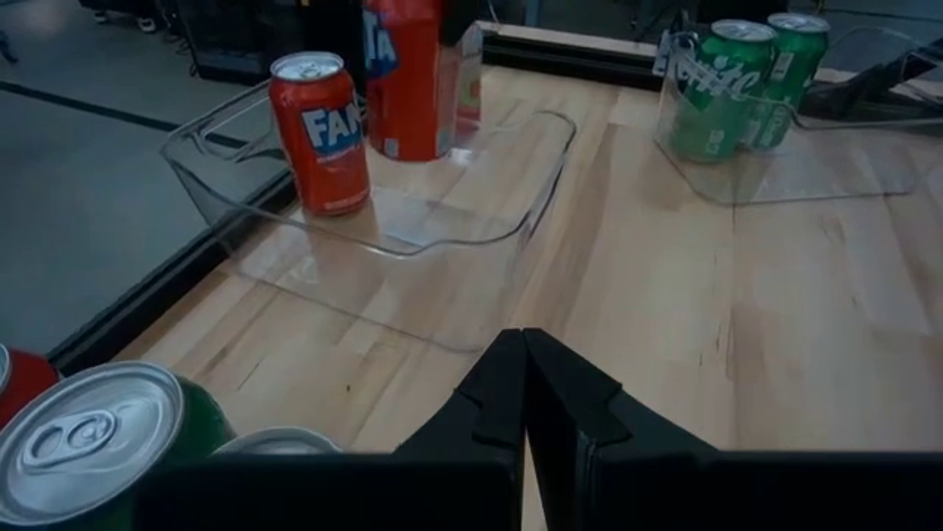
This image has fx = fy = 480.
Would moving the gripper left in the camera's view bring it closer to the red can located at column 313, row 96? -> Yes
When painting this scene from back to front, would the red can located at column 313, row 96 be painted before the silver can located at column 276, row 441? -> Yes
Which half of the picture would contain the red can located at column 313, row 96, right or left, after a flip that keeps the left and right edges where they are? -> Left
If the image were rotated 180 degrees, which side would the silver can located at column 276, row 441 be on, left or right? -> Right
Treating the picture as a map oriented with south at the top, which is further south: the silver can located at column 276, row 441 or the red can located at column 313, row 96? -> The red can
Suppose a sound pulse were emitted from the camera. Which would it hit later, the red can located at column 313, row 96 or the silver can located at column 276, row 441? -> The red can
